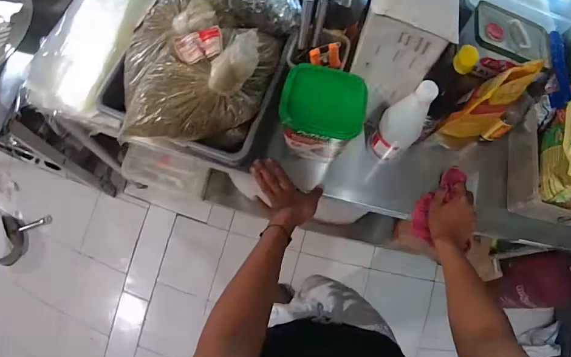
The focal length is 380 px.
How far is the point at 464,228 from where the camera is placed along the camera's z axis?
25.82 inches

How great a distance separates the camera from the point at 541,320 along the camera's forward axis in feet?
4.801

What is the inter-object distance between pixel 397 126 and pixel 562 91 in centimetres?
38.7

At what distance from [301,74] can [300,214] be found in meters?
0.233

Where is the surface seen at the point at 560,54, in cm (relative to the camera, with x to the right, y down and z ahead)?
(56.8, -23.3, 58.3)

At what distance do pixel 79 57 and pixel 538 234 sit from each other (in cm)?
113.0

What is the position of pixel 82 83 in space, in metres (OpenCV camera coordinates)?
(-0.417, -0.181, 0.664)

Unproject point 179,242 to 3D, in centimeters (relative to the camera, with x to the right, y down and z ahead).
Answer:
(-44.4, 27.8, 152.6)

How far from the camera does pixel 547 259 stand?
1.093m

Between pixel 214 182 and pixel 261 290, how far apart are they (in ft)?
3.425

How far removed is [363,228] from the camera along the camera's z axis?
141.0 centimetres

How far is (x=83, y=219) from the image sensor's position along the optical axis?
5.048ft

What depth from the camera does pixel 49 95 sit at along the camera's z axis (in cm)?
67.2

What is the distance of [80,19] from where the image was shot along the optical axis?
2.277 ft

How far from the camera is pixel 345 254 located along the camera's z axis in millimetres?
1513

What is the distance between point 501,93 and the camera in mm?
525
